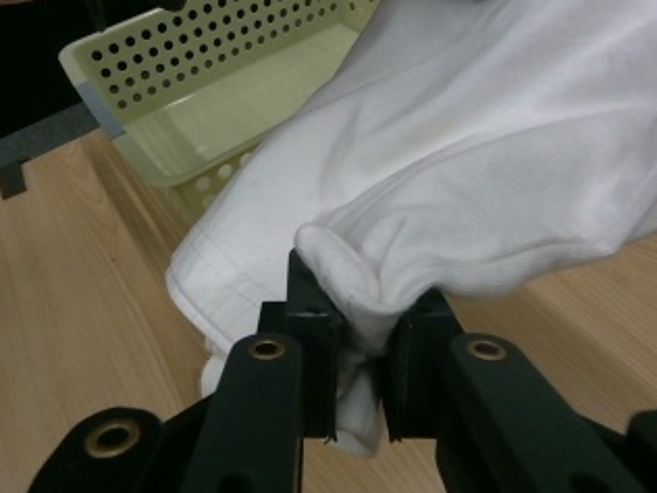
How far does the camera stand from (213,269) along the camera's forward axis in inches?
4.53

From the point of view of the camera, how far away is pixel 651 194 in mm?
89

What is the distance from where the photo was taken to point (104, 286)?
0.31 meters

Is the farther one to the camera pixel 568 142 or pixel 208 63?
pixel 208 63

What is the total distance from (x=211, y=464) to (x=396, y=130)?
0.09 metres

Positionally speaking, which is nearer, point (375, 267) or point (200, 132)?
point (375, 267)

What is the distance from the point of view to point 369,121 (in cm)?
11.9

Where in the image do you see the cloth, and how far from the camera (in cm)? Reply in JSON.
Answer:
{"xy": [354, 277], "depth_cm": 8.3}

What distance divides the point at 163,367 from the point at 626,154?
25.4 centimetres

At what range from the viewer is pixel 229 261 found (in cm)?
11.5

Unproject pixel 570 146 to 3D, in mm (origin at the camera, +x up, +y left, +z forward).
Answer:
(20, -49, 93)

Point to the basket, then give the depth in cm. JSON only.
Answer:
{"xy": [181, 71], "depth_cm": 41.2}

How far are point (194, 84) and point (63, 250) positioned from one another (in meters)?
0.20

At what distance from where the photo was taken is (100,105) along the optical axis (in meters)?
0.30

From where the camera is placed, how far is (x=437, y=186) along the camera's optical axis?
93mm

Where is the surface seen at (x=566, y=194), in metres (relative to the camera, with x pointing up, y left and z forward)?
(0.010, -0.047, 0.090)

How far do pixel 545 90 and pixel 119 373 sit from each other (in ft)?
0.87

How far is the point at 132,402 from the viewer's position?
0.842 ft

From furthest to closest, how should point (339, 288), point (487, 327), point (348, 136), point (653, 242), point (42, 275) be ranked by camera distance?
point (42, 275), point (653, 242), point (487, 327), point (348, 136), point (339, 288)
